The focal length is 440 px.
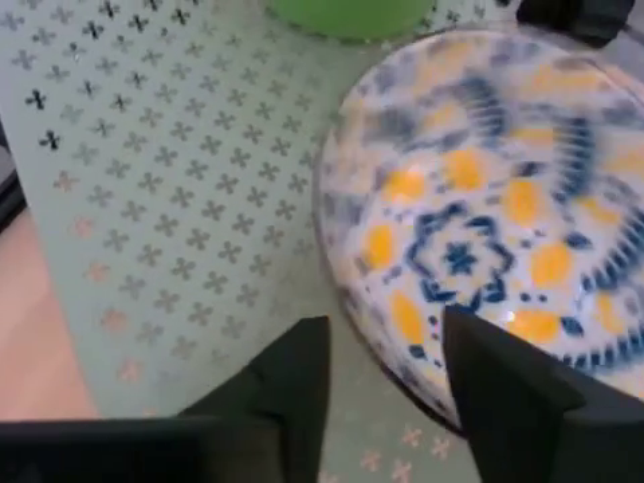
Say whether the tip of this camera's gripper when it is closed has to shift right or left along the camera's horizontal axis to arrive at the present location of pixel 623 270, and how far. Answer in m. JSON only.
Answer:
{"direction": "right", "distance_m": 0.083}

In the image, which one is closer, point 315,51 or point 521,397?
point 521,397

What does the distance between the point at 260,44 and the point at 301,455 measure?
0.161 meters

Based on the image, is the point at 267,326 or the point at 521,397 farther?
the point at 267,326

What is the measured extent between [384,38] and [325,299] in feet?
0.360

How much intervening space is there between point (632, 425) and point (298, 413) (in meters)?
0.044

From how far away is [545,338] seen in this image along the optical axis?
0.135 m

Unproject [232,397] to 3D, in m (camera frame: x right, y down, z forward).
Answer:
(-0.013, 0.023, 0.064)

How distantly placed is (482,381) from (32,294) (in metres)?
0.427

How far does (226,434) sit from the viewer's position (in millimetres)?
40

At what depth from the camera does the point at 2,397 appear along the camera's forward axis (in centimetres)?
36.6

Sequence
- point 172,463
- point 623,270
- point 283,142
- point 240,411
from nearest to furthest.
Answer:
1. point 172,463
2. point 240,411
3. point 623,270
4. point 283,142

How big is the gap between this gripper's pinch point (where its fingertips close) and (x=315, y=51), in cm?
12.8

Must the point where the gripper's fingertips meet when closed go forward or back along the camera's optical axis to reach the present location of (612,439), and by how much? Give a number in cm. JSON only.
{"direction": "back", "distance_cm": 6.3}

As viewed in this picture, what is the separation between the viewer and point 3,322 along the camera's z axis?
0.383 m

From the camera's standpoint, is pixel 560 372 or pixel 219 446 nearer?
pixel 219 446

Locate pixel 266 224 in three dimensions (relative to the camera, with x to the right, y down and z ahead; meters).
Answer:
(-0.020, -0.006, 0.159)

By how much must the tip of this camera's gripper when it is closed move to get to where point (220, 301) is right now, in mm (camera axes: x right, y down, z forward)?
(-49, 0, 40)

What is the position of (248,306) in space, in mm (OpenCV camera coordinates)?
(-25, 22, 150)

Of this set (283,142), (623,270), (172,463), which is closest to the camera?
(172,463)

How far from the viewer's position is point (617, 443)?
0.045 metres

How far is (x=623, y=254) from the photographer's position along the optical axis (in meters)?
0.137

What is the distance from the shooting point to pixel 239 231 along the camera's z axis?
0.156 m

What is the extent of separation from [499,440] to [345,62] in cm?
16.1

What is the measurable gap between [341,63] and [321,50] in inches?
0.40

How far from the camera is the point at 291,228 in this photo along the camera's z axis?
0.161 meters

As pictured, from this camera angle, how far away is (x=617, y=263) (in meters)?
0.137
